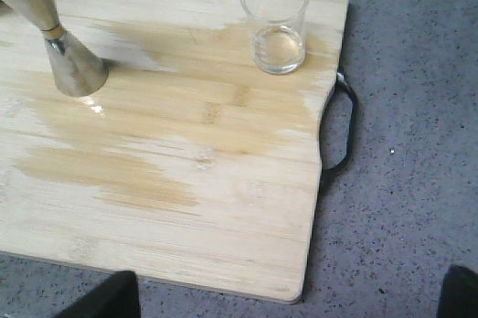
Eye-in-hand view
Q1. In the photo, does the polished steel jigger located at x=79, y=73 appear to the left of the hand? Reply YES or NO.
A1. YES

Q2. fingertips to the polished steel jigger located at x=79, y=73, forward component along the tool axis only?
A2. 24.9 cm

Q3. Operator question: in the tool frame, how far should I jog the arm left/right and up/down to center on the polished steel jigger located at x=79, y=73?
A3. left by 15.9 cm and up by 2.6 cm

